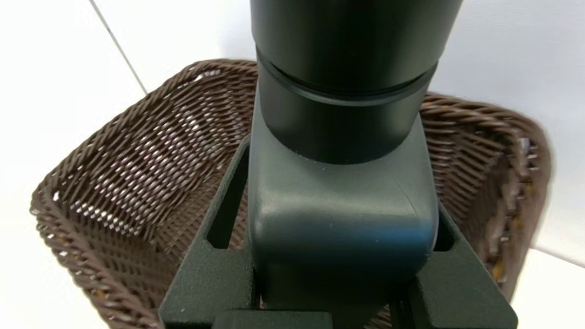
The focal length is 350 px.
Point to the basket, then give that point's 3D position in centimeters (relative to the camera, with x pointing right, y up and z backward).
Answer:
(126,175), at (-14.3, -1.0, -29.8)

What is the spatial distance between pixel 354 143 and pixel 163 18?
36.3cm

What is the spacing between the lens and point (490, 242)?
0.458 feet

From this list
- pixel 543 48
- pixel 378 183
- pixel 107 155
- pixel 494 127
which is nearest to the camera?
pixel 378 183

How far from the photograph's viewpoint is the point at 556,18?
0.150 metres

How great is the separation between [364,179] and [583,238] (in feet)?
0.718

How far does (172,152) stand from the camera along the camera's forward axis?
32.3 cm

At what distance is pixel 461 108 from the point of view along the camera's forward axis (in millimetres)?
194

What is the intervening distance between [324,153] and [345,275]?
0.025m

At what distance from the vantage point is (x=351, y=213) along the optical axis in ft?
0.210

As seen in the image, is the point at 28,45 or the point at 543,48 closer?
the point at 543,48

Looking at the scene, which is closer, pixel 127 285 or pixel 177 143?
pixel 127 285

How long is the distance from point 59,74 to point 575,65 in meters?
0.521

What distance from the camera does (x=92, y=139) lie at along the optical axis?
0.929 ft

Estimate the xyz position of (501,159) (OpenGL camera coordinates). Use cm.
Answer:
(10.6, 0.3, -18.0)

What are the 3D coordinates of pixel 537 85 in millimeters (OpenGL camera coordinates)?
(120, 39, -172)

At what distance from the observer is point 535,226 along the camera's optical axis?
138 mm

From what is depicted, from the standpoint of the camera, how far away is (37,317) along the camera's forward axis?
297mm

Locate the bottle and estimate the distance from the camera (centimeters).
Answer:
(342,175), 6.7 centimeters
